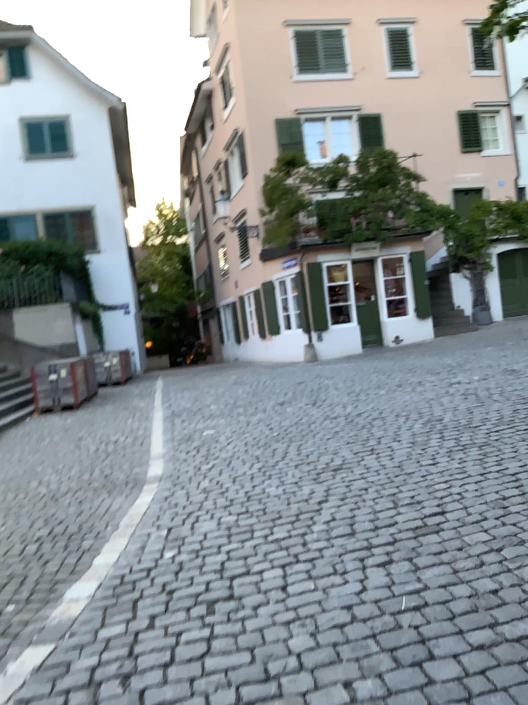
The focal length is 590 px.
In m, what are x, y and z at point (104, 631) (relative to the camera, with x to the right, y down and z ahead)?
(-0.74, 1.34, 2.77)

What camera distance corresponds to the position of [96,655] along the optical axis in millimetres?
2551

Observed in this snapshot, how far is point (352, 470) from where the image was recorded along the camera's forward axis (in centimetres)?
468

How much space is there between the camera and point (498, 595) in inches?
104

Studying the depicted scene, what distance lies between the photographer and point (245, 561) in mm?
3320

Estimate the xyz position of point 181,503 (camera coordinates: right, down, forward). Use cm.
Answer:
(-62, 121, 450)

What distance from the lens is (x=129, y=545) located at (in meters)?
3.84

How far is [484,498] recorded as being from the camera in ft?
12.3

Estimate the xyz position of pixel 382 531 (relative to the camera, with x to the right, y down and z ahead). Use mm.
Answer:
(701, 1094, 3473)

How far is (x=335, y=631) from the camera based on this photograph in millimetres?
2494

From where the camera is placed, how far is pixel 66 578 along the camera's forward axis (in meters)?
3.46

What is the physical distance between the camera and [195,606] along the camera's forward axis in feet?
9.50

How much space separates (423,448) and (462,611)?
2482 mm

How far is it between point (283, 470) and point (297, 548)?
1.55 metres
